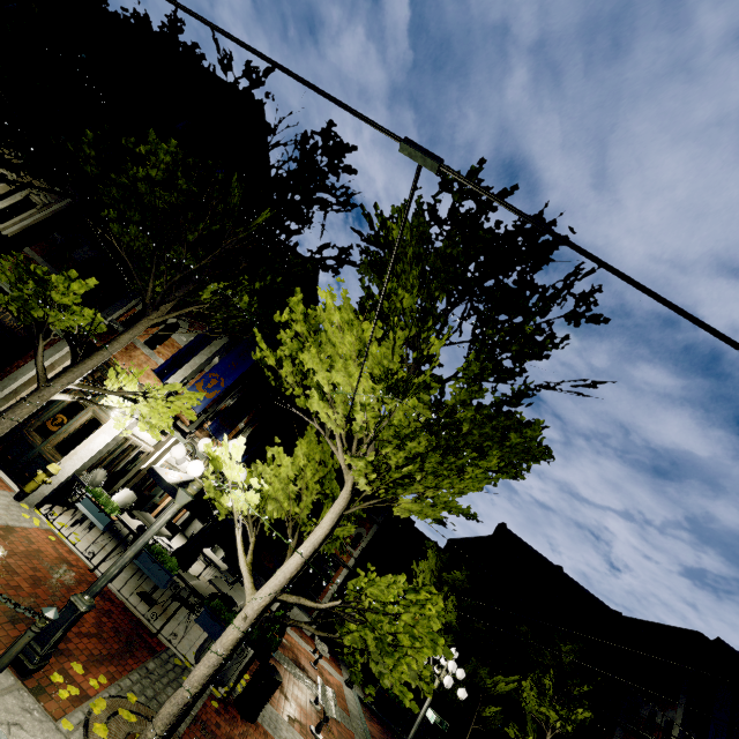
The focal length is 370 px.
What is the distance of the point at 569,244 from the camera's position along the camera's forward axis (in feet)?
5.97

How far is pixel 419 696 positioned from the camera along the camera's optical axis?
79.4 feet

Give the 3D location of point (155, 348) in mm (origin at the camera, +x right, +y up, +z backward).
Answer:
(-6331, 631, -10922)

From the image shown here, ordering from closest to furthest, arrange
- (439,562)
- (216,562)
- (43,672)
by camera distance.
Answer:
(43,672) < (216,562) < (439,562)

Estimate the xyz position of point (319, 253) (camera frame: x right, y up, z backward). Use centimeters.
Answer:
(-130, 300, -955)

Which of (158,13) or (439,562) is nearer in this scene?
(439,562)

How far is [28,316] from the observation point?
6176 mm

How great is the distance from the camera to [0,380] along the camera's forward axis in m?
9.73

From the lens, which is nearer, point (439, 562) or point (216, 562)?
point (216, 562)

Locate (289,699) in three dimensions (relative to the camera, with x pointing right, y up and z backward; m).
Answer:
(-2.25, -9.24, -10.35)

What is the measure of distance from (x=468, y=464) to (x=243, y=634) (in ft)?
13.2

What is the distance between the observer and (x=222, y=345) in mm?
10922

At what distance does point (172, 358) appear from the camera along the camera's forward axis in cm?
958

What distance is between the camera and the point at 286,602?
5410 mm

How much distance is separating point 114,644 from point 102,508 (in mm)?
2993

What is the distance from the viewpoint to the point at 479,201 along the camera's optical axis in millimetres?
6250

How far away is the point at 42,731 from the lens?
412 cm

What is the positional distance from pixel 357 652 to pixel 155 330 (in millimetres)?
10019

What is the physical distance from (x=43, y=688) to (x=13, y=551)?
122 inches

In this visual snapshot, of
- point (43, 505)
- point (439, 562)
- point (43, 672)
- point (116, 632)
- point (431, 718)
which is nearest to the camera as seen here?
point (43, 672)

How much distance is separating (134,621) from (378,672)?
233 inches

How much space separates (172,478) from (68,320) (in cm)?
667

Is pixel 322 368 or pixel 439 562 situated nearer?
pixel 322 368
